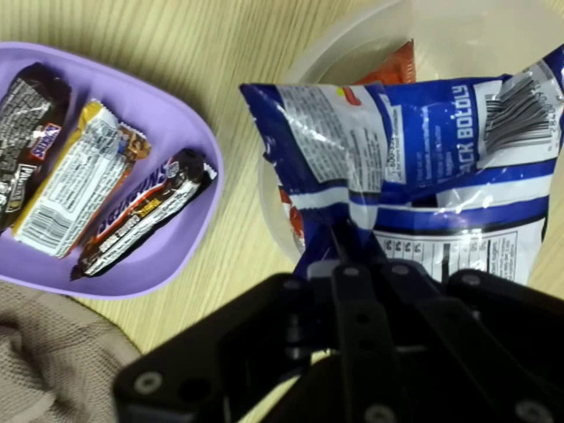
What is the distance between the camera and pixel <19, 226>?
0.298 meters

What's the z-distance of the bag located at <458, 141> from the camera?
0.162 meters

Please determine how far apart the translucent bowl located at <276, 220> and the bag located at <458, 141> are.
0.130 meters

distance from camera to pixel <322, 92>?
0.154 meters

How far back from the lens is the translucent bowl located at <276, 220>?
0.268 meters

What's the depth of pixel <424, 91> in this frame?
0.160 meters

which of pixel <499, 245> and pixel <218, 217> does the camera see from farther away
pixel <218, 217>

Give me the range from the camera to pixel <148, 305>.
0.398 meters

